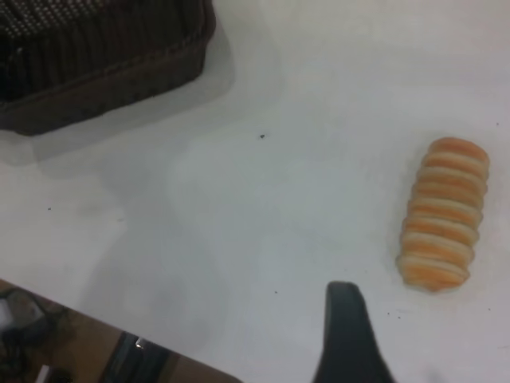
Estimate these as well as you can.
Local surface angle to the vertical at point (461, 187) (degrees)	81
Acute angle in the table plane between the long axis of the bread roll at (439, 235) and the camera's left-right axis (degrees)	70
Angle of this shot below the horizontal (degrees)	66
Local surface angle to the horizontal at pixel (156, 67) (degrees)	72
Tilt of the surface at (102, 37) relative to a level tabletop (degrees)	8
